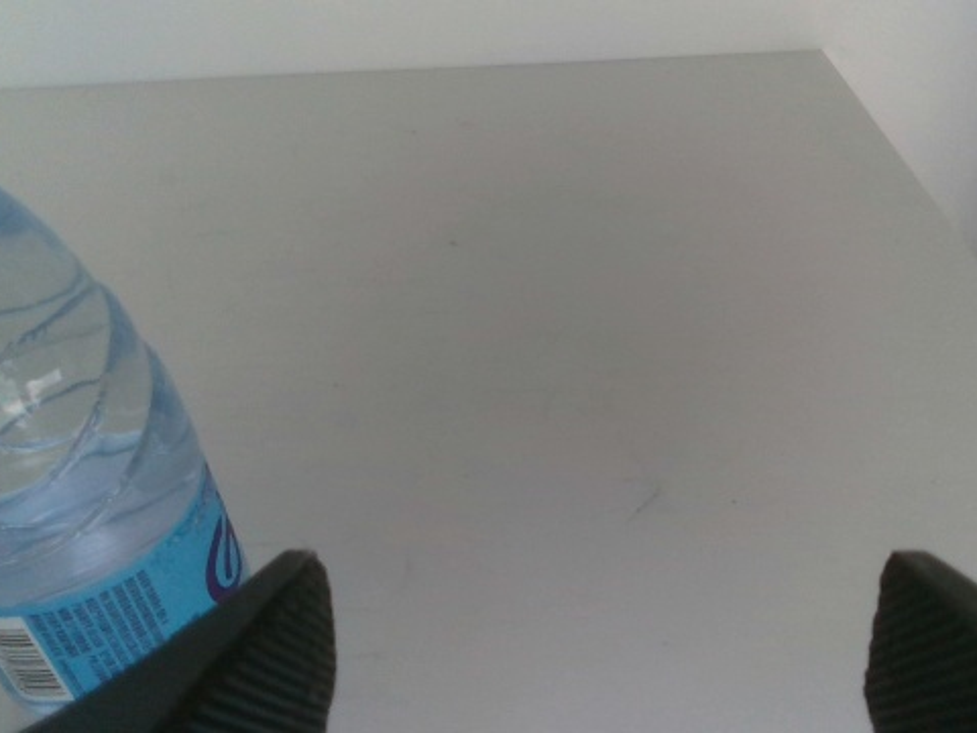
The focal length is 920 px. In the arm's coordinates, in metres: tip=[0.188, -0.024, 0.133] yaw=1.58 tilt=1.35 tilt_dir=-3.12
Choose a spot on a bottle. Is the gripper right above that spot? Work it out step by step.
Bottle: at (74, 552)
Spot straight below the gripper: below the image
Offset right in the image ≈ -0.105 m
Offset up in the image ≈ 0.055 m
Image right, in the arm's axes = (cos(yaw), sin(yaw)) = (cos(1.58), sin(1.58)) = (-0.009, 1.000)
Image up, in the arm's axes = (-sin(yaw), cos(yaw)) = (-1.000, -0.009)
Move = offset right * image right + offset up * image up = -0.105 * (-0.009, 1.000) + 0.055 * (-1.000, -0.009) = (-0.054, -0.105) m
New position = tip + move = (0.188, -0.024) + (-0.054, -0.105) = (0.134, -0.129) m
Length of the move = sqrt((-0.054)^2 + (-0.105)^2) = 0.118 m
Lined up (within 0.02 m)? 0.118 >= 0.02, so no
